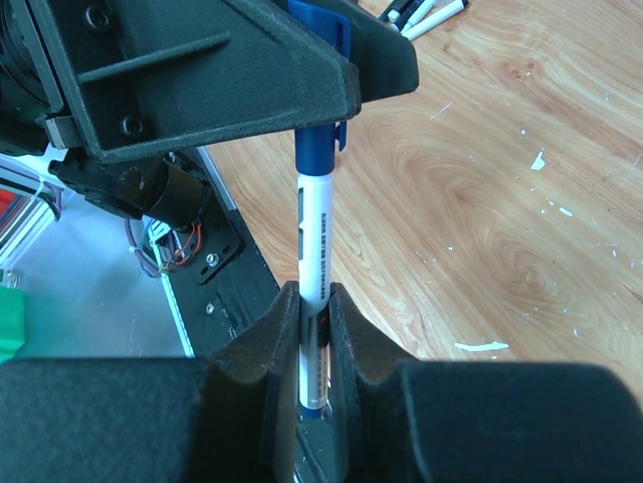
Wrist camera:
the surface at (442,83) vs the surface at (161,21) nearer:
The surface at (161,21).
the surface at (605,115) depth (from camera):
26.5 cm.
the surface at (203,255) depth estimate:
42.5 cm.
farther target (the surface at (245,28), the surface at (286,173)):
The surface at (286,173).
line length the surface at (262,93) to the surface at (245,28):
1.5 cm.
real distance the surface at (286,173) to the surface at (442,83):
17.1 cm.
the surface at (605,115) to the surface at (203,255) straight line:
37.4 cm.
